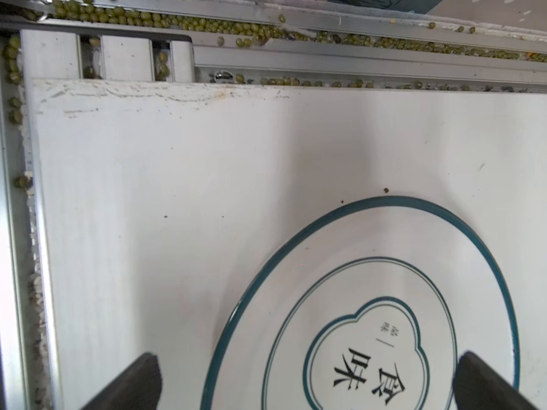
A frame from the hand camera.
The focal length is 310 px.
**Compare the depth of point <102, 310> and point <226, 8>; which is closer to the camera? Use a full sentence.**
Depth-wise, of point <102, 310> and point <226, 8>, the nearer is point <102, 310>.

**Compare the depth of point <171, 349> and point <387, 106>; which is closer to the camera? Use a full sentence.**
Depth-wise, of point <171, 349> and point <387, 106>, the nearer is point <171, 349>.

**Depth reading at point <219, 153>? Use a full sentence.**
Seen from the camera, point <219, 153> lies at a depth of 14.5 centimeters.

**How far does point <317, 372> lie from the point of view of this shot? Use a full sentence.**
Looking through the camera, point <317, 372> is about 15.2 centimeters away.

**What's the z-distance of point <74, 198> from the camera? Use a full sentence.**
Along the camera's viewing axis, point <74, 198> is 13.2 centimeters out.

